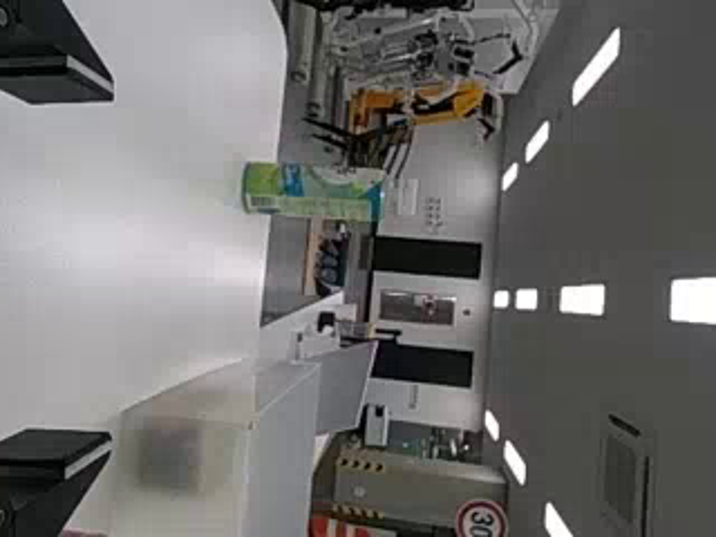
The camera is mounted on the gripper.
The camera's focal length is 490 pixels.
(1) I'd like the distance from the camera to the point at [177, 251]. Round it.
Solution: about 0.4 m
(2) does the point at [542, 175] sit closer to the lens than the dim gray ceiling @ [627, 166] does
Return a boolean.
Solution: false
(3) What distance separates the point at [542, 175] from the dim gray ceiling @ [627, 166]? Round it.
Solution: about 3.0 m
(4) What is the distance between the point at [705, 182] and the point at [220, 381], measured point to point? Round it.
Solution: about 3.6 m
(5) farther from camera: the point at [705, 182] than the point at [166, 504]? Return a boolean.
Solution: true
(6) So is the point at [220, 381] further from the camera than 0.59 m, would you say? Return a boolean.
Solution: false
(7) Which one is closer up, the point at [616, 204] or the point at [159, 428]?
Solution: the point at [159, 428]
